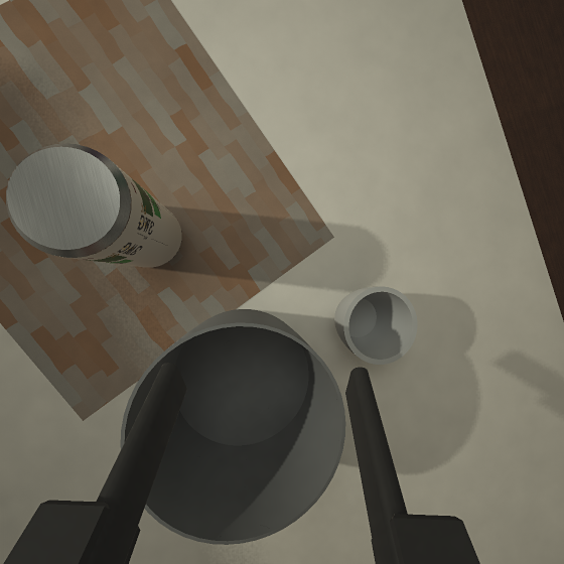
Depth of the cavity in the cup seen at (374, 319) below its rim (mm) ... 51
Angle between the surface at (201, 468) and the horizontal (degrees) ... 89
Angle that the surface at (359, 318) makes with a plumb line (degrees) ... 90
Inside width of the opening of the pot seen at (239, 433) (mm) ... 148
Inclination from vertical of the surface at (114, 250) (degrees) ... 0
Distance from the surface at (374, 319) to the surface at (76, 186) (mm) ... 282
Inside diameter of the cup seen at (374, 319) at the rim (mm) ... 63
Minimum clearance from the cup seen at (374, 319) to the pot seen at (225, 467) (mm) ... 31
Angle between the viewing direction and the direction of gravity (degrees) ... 7
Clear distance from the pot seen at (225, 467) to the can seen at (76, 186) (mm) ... 70
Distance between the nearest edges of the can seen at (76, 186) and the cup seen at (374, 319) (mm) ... 172
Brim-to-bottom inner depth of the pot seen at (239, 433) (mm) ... 98
